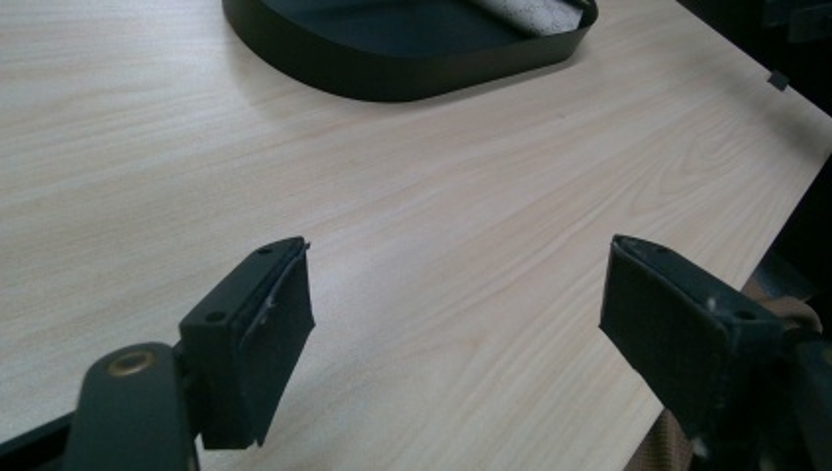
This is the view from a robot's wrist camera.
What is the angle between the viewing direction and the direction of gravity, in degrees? 39°
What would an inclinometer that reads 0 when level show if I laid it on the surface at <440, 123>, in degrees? 0°
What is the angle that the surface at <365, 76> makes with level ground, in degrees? 89°
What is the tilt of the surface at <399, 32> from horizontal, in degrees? 2°
